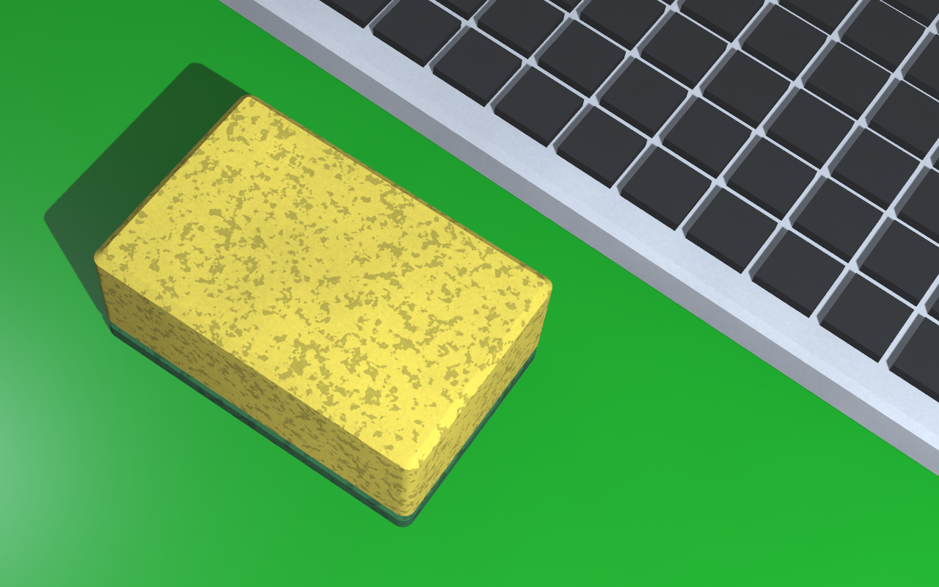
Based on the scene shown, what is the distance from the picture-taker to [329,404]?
0.34 meters

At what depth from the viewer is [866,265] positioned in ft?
1.30

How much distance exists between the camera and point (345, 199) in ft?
1.21

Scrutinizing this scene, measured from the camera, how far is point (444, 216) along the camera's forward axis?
0.37 m

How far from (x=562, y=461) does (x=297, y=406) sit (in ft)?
0.22

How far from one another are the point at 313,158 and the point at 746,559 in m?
0.13

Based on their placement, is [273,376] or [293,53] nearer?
[273,376]

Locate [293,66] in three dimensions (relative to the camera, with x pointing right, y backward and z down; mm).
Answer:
(-46, -430, -59)

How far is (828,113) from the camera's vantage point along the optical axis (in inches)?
16.38

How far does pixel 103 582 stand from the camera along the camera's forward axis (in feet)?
1.19

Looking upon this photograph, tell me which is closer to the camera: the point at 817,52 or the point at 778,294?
the point at 778,294

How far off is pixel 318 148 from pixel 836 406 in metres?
0.14

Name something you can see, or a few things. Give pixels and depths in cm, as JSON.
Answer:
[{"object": "sponge", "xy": [323, 306], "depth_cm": 35.6}]

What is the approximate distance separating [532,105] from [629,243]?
43mm

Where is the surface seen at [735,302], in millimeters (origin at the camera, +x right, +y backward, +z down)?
(63, -391, 2)

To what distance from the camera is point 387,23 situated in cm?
41.8

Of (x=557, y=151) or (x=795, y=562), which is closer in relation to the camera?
(x=795, y=562)

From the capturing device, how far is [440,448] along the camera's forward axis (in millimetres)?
352
